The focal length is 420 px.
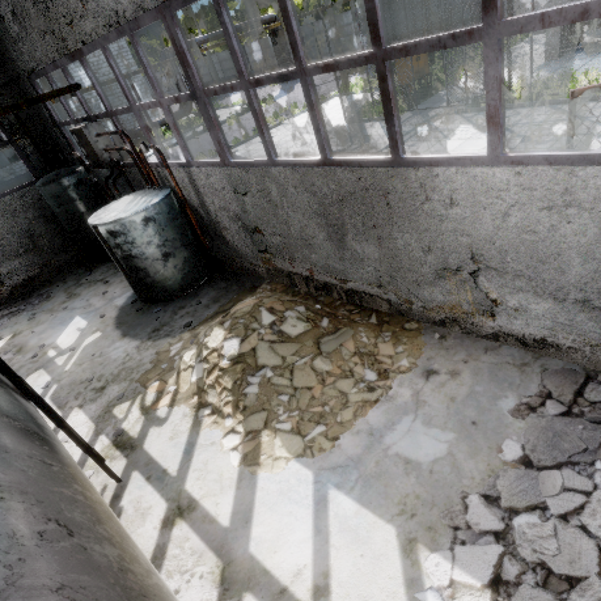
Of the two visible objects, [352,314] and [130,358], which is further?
[130,358]

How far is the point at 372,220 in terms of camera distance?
6.44m

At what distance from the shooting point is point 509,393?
5148mm

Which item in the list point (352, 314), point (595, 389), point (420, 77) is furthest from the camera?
point (420, 77)

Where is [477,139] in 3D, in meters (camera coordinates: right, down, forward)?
(5.83, -5.18, 13.82)

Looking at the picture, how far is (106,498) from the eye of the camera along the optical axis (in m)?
5.92

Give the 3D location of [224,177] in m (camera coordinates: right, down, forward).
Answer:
(-1.44, -2.36, 8.70)

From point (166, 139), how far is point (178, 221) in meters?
26.8

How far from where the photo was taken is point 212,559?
181 inches

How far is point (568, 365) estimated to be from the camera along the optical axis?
520 centimetres

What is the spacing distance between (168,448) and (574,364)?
19.4 ft

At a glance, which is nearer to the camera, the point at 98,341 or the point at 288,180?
the point at 288,180

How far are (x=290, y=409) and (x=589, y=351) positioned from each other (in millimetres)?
4047

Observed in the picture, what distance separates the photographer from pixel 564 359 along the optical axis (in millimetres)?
5262

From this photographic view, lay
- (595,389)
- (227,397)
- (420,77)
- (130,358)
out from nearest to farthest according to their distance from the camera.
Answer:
1. (595,389)
2. (227,397)
3. (130,358)
4. (420,77)

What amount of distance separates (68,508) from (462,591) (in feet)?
11.0

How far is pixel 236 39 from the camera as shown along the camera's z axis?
659cm

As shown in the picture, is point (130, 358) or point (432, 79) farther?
point (432, 79)

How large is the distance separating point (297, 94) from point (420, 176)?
3213 centimetres

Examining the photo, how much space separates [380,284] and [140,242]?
224 inches

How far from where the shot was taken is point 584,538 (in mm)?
3445

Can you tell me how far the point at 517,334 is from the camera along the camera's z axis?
18.4ft

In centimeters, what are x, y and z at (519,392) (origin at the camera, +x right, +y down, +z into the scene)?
(285, 120, 512)
